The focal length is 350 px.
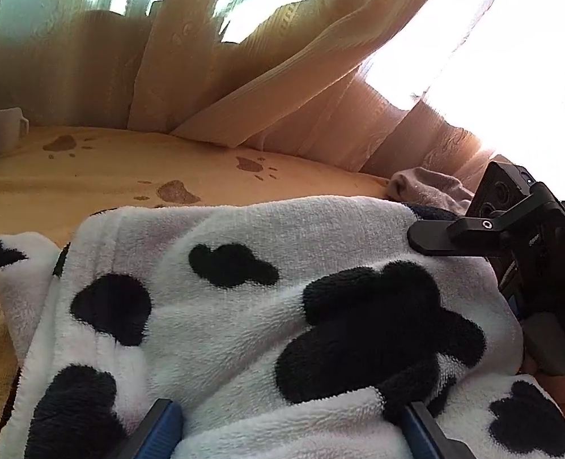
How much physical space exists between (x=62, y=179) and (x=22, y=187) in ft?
0.13

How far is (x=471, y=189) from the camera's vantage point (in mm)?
642

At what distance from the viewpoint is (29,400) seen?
0.302 ft

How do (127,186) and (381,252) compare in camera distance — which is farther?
(127,186)

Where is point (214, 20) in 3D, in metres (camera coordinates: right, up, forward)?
(-0.077, 0.250, 0.351)

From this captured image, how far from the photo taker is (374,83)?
1.528ft

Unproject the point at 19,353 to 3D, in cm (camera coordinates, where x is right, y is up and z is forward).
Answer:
(-11.9, -4.7, 11.7)

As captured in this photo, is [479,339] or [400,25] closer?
[479,339]

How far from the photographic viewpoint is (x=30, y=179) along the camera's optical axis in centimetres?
26.5

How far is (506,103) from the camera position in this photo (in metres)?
0.54

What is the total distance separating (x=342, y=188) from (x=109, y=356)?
1.367ft

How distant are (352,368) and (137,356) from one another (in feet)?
0.25

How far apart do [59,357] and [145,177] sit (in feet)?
0.84

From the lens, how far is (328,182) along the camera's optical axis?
1.587 ft

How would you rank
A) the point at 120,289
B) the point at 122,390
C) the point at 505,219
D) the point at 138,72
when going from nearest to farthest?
the point at 122,390, the point at 120,289, the point at 505,219, the point at 138,72

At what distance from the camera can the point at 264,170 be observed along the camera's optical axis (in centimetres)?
44.2

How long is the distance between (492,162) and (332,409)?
23.9cm

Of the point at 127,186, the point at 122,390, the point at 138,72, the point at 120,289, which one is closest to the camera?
the point at 122,390

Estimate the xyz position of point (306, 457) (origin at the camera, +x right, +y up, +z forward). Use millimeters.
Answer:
(6, -60, 79)

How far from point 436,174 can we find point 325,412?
510 millimetres

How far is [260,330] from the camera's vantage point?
11.3 cm

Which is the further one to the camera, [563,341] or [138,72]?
[138,72]

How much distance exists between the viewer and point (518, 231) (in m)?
0.15
